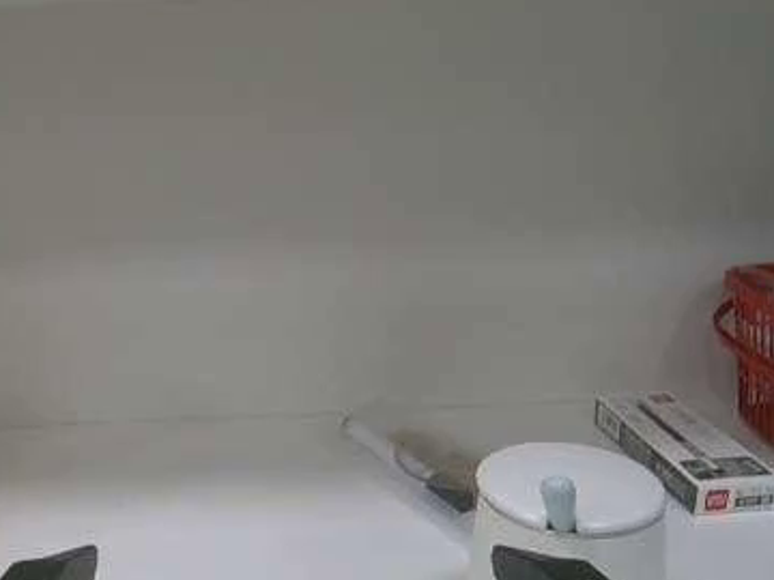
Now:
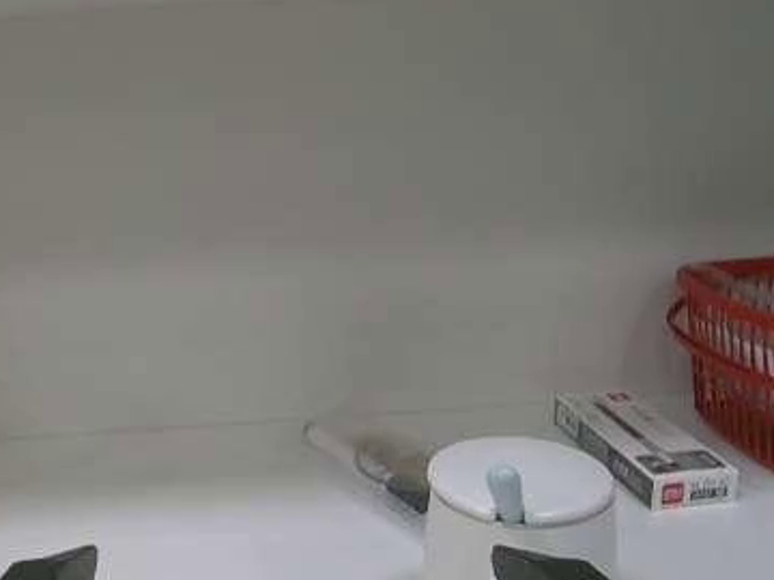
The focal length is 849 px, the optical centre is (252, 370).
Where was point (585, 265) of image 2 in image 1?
[631, 265]
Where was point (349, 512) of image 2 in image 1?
[389, 509]
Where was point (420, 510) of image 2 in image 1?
[462, 510]
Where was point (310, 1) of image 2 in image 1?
out of view
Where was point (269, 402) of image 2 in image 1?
[308, 395]
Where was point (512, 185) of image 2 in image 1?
[560, 183]
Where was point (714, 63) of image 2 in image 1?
[772, 62]
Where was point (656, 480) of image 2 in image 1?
[701, 485]
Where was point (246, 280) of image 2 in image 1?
[288, 273]
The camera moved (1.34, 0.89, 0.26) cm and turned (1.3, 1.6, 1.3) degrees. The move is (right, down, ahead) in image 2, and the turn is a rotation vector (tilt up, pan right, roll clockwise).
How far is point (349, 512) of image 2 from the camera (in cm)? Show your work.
Match in image 1: (389, 509)
Lens distortion: small
Without the rotation = (389, 509) rotated by (-1.3, -1.6, -1.3) degrees = (369, 525)
Disparity in x = 369 − 349 = 20 px
Pixels from centre = 369 − 252 = 117 px
Depth = (focal length × move right − pixels from centre × move ahead) ÷ disparity = (849 × 1.34 − 117 × 0.26) ÷ 20 = (1137.66 − 30.42) ÷ 20 = 1107.24 ÷ 20 = 55.4 cm
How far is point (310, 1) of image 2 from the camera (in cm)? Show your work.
Match in image 1: out of view, so can't triangulate
Depth by eye ≈ 60.5 cm
